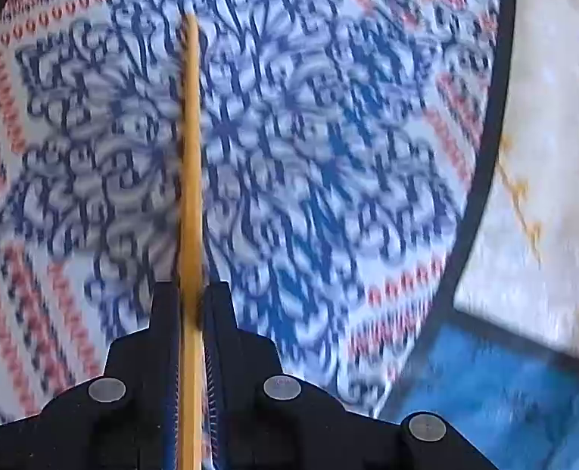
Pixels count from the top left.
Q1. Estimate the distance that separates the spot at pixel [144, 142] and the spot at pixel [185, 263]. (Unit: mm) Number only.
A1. 39

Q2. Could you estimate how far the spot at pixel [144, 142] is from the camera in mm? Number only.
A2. 132

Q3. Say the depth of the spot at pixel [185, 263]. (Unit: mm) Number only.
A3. 124

